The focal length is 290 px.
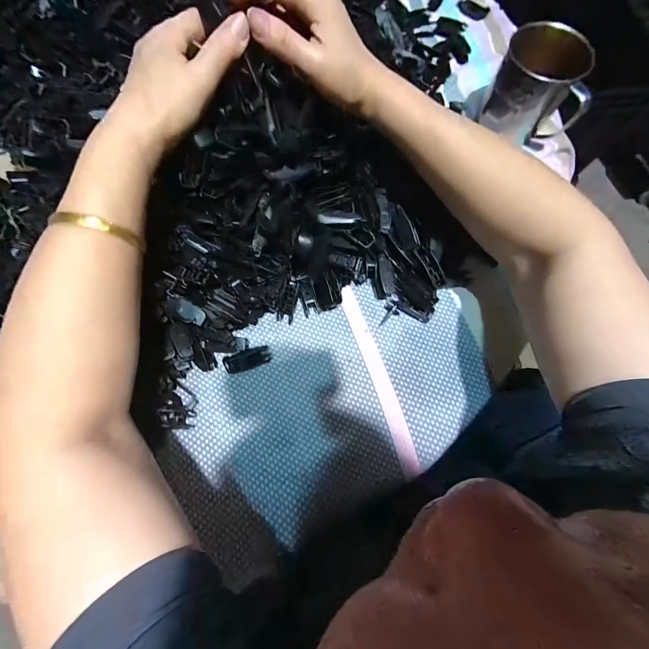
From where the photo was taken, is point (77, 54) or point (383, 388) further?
point (77, 54)

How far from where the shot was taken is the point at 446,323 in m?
0.328

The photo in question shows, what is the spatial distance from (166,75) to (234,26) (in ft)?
0.187

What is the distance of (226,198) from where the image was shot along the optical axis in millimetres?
259

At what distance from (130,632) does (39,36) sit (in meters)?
0.597

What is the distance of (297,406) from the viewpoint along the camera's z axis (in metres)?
0.304

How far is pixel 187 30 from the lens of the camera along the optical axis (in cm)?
21.3

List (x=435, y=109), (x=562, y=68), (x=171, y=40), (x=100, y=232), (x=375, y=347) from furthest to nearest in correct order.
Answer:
(x=562, y=68) → (x=375, y=347) → (x=435, y=109) → (x=171, y=40) → (x=100, y=232)

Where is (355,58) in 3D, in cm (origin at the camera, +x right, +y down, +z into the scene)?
(2.4, -20.7, 22.8)

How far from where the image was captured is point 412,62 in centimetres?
38.0

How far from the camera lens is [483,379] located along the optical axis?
308 millimetres

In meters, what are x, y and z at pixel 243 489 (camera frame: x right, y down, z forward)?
(-0.077, 0.156, 0.277)

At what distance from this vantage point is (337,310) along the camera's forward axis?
1.087ft

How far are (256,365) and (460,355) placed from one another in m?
0.222

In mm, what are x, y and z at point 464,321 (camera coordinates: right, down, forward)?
(157, -3, 327)

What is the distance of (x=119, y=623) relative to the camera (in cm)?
12.8

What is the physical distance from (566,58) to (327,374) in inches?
18.51

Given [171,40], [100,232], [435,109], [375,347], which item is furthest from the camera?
[375,347]

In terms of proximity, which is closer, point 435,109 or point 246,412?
point 435,109

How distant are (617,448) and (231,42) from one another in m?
0.346

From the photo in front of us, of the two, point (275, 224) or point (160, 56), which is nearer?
point (160, 56)

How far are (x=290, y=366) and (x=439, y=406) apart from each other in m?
0.161

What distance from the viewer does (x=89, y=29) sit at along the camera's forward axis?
33.7 centimetres
